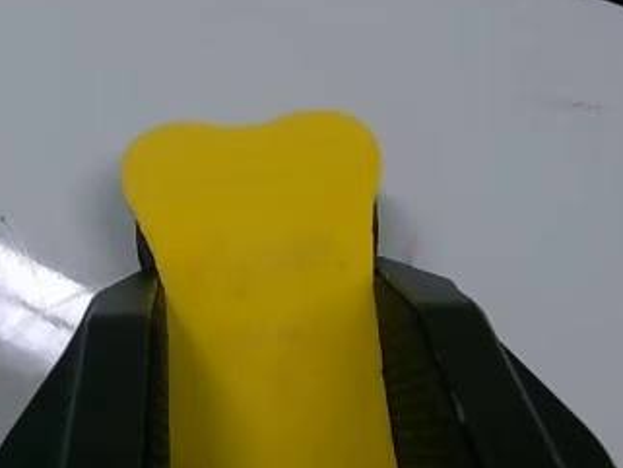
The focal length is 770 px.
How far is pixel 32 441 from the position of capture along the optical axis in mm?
66

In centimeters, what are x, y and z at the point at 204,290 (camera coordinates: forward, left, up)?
(9.5, 1.3, -0.7)

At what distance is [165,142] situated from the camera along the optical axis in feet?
0.340

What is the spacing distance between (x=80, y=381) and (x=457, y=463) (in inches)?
1.37

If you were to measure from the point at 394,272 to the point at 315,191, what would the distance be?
0.049 feet

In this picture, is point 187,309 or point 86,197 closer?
point 187,309

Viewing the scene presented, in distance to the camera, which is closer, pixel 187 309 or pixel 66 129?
pixel 187 309

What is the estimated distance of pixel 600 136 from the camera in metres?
0.137

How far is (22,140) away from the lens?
13.2 centimetres

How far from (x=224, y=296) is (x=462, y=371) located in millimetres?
32

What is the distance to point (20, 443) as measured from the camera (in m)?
0.066

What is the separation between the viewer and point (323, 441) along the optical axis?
9.0 cm

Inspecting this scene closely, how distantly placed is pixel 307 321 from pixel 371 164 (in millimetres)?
24

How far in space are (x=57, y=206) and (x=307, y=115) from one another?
0.050 m

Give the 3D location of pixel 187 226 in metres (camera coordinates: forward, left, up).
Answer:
(0.098, 0.016, 0.001)

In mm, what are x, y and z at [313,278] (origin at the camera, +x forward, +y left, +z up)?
(97, 0, -6)

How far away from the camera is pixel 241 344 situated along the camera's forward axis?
93 millimetres

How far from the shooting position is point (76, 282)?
12.4cm

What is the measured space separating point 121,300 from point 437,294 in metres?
0.036

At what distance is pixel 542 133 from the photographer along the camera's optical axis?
0.137 metres
